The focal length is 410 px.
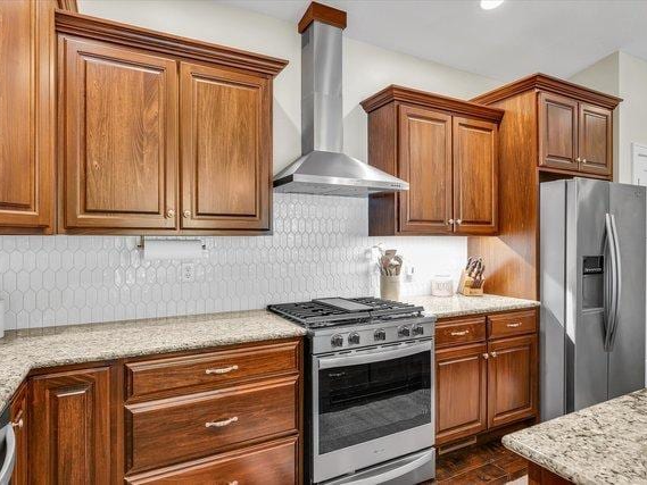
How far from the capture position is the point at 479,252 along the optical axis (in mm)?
3543

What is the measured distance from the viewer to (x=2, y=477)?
1035 mm

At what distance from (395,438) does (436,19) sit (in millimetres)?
2913

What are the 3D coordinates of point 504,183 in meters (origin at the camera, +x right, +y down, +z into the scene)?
(1.46, -0.48, 3.29)

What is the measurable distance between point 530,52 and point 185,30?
2.91 metres

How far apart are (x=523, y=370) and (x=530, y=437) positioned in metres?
2.27

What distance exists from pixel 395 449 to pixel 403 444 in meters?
0.06

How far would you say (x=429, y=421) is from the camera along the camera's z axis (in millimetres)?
2452

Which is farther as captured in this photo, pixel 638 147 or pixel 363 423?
pixel 638 147

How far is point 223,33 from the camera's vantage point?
8.68 ft

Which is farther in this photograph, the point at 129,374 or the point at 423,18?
the point at 423,18

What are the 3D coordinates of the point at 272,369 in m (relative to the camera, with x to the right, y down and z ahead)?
(-0.26, 0.64, 2.04)

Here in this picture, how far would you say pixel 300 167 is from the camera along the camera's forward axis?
2.45 meters

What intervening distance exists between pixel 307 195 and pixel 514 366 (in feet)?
6.30

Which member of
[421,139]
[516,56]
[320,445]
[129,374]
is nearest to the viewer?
[129,374]

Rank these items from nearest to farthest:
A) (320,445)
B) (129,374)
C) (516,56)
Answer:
1. (129,374)
2. (320,445)
3. (516,56)

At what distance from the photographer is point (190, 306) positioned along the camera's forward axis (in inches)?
99.1

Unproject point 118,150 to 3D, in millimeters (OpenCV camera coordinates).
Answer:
(-1014, -456, 2007)

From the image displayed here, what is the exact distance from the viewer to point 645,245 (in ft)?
10.6

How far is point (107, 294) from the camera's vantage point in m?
2.30

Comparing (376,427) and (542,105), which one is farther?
(542,105)

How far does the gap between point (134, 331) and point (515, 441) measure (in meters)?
1.81

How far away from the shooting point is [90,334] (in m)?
1.99
